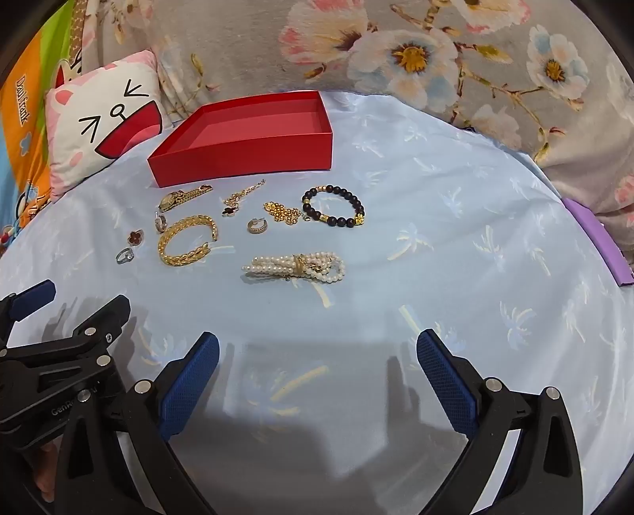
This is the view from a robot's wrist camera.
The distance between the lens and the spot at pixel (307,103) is 40.9 cm.
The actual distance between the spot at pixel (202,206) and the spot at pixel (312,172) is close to 13.6 cm.
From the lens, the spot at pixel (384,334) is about 14.3 cm away.
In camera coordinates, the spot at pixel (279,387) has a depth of 12.0 cm.
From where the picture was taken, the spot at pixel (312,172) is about 28.6 cm away.
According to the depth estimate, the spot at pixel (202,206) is 23.8 cm from the camera.
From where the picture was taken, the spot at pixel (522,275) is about 17.7 cm away.
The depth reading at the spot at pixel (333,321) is 15.0 cm.
